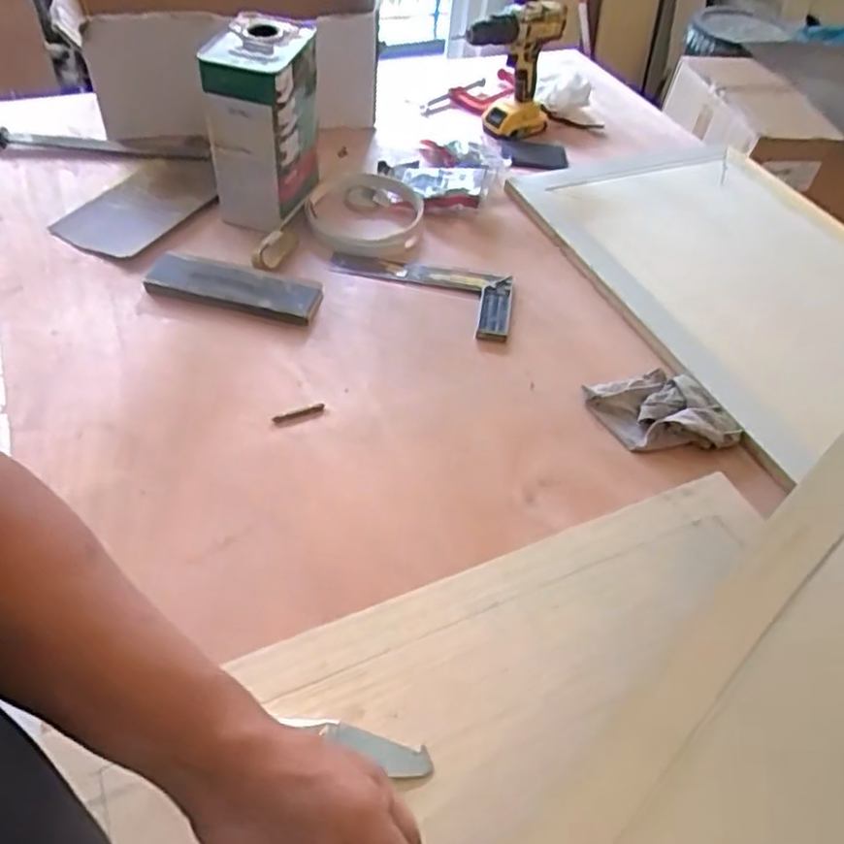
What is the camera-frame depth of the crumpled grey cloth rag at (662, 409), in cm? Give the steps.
Opposite edges: (583, 386), (742, 433)
Actual size parallel to the image plane ≈ 19.0 cm
Size in pixels = √((742 - 583)² + (433 - 386)²) = 166 px
Focal length ≈ 690 px
Distance from the camera = focal length × actual size / size in pixels = 690 × 19.0 / 166 = 79.0 cm
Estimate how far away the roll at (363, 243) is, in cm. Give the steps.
Opposite edges: (305, 213), (424, 213)
Actual size parallel to the image plane ≈ 17.4 cm
Size in pixels = 424 - 305 = 119 px
Distance from the camera = focal length × actual size / size in pixels = 690 × 17.4 / 119 = 100.9 cm
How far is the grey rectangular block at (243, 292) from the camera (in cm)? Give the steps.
Opposite edges: (150, 268), (319, 306)
Actual size parallel to the image plane ≈ 21.9 cm
Size in pixels = √((319 - 150)² + (306 - 268)²) = 173 px
Distance from the camera = focal length × actual size / size in pixels = 690 × 21.9 / 173 = 87.3 cm
